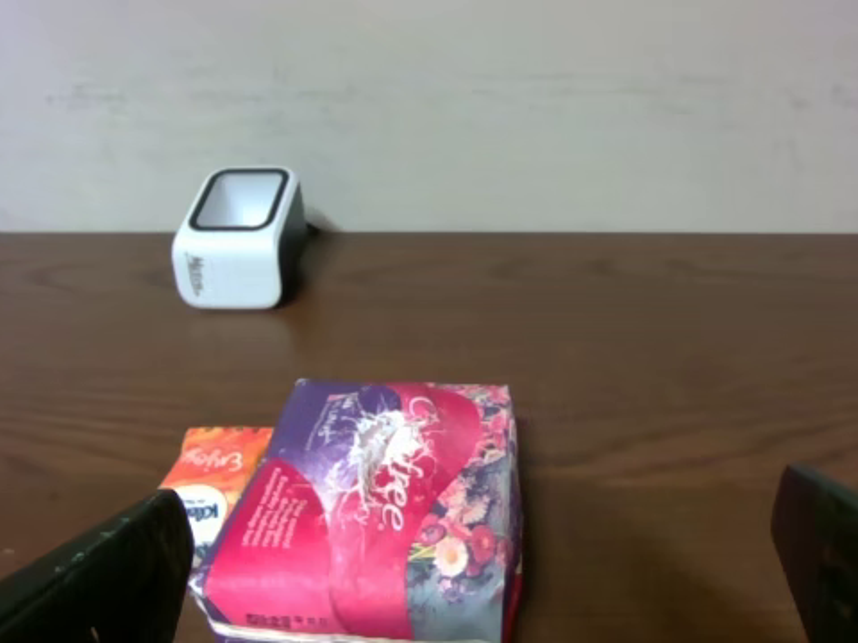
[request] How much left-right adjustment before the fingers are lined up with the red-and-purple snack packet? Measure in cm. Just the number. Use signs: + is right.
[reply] -3.8
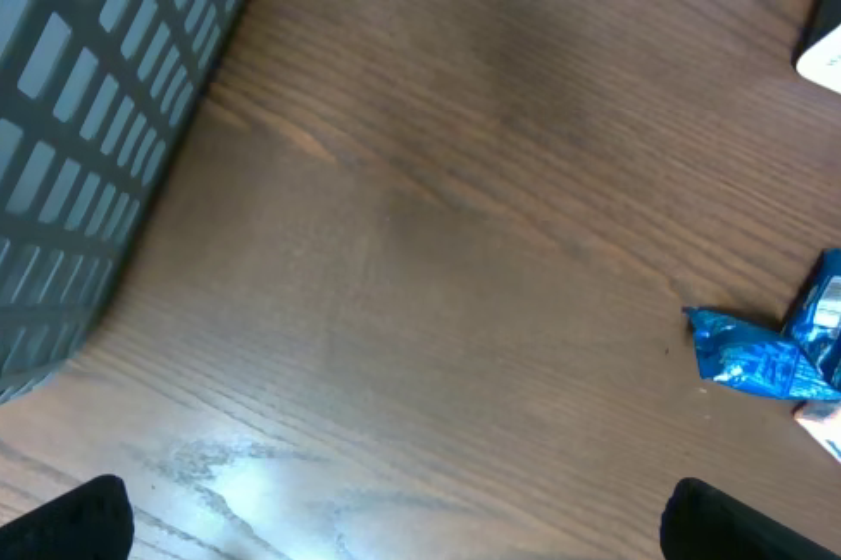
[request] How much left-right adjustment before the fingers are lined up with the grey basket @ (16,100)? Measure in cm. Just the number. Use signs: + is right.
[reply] -11.9
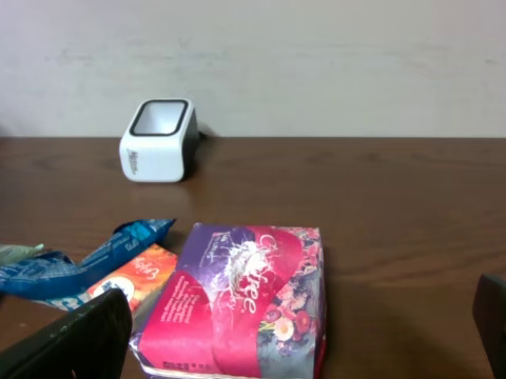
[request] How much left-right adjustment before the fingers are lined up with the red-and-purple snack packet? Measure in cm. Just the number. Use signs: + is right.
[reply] -3.8
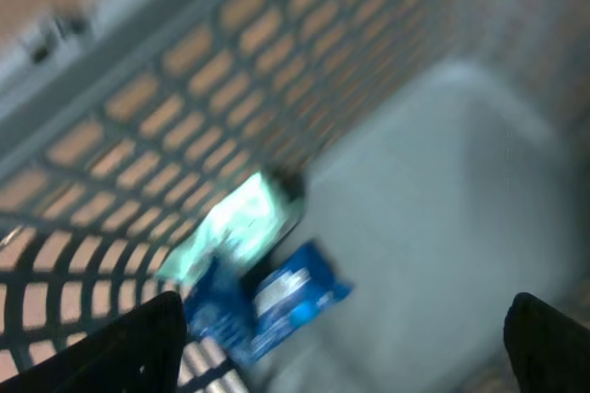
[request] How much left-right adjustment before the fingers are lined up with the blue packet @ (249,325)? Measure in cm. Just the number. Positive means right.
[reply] -7.7
